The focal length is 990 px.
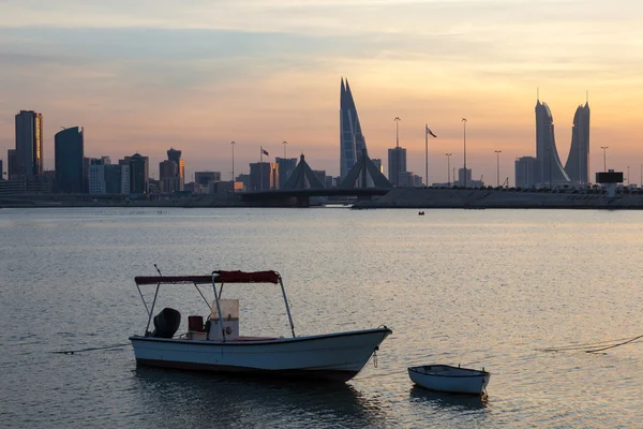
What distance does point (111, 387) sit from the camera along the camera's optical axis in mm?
34781

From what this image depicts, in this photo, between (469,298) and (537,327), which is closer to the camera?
(537,327)

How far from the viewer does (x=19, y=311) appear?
5534 cm

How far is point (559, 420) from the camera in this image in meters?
29.8

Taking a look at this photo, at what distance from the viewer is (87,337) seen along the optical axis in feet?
149

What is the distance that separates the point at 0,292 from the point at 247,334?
28408mm

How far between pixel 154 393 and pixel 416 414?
30.0 ft

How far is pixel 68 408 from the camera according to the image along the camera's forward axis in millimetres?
31984

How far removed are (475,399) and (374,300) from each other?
27693 mm

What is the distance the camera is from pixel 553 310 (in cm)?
5462

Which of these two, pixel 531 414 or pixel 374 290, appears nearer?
pixel 531 414

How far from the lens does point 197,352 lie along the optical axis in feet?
116

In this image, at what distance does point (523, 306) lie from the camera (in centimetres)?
5653

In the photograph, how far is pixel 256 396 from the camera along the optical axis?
33.0m

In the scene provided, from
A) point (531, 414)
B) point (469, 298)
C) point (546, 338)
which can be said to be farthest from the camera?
point (469, 298)

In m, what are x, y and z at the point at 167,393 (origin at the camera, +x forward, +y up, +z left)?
(33.75, -6.06, 5.23)

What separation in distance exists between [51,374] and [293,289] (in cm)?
3178

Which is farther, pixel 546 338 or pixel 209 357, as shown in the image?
pixel 546 338

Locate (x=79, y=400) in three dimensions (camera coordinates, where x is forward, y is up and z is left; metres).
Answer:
(32.94, -6.17, 8.01)

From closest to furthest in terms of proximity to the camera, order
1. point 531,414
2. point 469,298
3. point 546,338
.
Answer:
point 531,414 < point 546,338 < point 469,298

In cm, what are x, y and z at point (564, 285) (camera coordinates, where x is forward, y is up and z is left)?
(6919, -496, -1691)

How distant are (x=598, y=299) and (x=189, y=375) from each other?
106 ft

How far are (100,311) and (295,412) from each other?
87.6 feet
